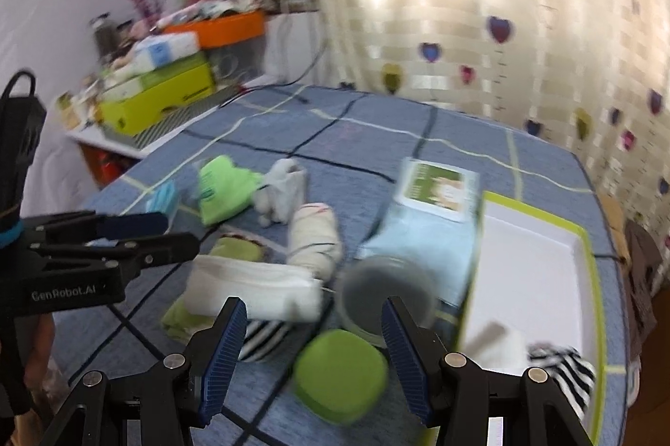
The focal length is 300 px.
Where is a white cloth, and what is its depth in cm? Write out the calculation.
Location: (313, 237)
Opposite edges: (288, 241), (341, 243)
Size in the image = sqrt((341 - 288)**2 + (243 - 241)**2) = 53 px
True size ~ 4.7 cm
Distance from the camera = focal length * true size / size in the image = 300 * 4.7 / 53 = 26.6 cm
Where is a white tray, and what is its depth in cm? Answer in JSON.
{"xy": [537, 282], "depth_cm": 24.1}
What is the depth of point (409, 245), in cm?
22.7
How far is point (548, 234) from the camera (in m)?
0.275
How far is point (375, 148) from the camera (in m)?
0.436
